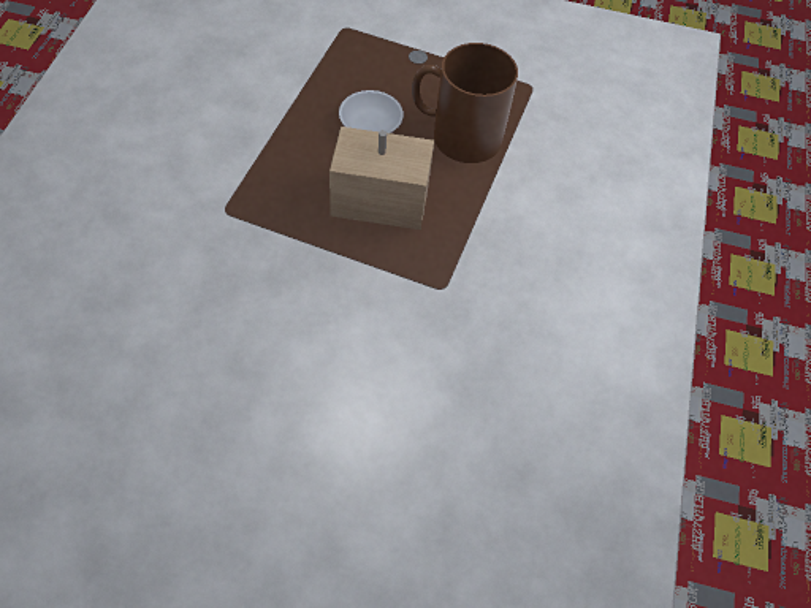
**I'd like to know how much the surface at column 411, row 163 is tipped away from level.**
0 deg

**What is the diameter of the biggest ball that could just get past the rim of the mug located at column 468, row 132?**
3 inches

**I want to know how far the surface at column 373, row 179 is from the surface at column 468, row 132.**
6 inches

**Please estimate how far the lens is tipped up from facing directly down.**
33 deg

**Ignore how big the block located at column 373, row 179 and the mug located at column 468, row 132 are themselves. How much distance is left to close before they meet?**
2 inches

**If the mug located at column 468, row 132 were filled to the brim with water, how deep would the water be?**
4 inches

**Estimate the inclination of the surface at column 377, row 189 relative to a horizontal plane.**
90 deg

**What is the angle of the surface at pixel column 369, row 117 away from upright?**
88 deg

